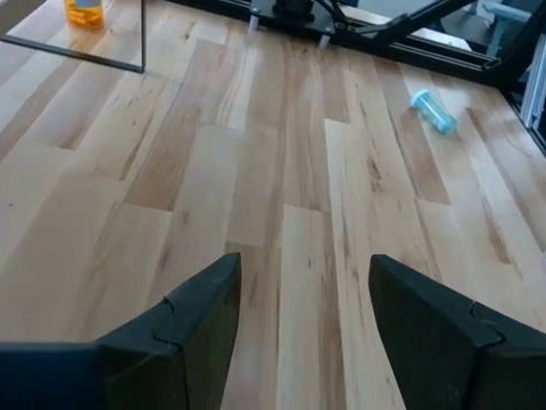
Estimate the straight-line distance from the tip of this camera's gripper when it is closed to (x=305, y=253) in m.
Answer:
0.185

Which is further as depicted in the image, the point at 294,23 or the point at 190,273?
the point at 294,23

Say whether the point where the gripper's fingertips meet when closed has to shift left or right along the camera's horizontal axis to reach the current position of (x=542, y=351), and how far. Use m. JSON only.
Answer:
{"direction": "right", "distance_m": 0.030}

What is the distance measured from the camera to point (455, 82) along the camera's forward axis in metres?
0.579

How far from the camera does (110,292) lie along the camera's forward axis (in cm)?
24.0

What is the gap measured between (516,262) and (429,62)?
1.206 feet

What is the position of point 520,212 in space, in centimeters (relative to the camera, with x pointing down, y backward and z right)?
(0.8, -39.3, 26.9)

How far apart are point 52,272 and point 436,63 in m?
0.590

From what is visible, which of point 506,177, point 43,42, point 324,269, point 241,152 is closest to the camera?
point 324,269

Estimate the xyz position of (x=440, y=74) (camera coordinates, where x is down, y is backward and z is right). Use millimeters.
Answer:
(-209, -586, 270)

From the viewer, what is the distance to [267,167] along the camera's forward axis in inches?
13.70

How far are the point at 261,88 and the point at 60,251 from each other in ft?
0.926

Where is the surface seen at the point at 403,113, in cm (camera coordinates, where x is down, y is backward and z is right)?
(-11.9, -47.5, 16.9)

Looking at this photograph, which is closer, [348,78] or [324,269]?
[324,269]

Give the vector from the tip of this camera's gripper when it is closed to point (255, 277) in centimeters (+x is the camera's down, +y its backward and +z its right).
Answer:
(3.3, -16.1, -2.5)

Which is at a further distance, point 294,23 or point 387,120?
point 294,23

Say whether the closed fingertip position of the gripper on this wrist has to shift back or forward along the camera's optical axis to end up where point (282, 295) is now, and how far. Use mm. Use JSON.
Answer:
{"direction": "forward", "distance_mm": 156}

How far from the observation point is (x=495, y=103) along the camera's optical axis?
0.564 m

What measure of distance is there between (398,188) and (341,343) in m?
0.182

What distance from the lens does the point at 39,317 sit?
0.726 ft

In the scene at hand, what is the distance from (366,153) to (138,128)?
0.234 metres

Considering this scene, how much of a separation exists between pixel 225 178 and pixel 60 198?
5.06 inches

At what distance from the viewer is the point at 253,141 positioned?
36.7 cm

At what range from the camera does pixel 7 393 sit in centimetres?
3.5

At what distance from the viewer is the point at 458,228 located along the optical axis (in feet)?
1.159

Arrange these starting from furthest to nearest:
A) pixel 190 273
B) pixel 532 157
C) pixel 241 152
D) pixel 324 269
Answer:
pixel 532 157
pixel 241 152
pixel 324 269
pixel 190 273

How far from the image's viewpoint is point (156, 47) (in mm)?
442
